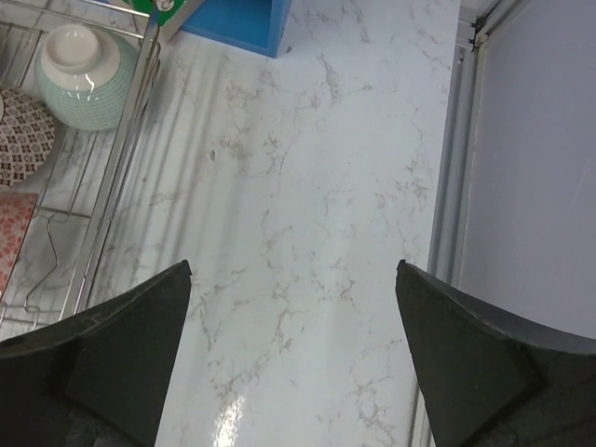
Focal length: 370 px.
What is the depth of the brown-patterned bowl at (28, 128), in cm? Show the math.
Actual span: about 8.0 cm
Edges: (27, 94), (27, 177)
Apparent span = 177 - 94 = 83 px
Distance from the camera = focal length * actual span / apparent span = 370 * 8.0 / 83 = 35.7 cm
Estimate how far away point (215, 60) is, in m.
0.446
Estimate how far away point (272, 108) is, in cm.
44.5
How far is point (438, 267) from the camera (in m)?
0.455
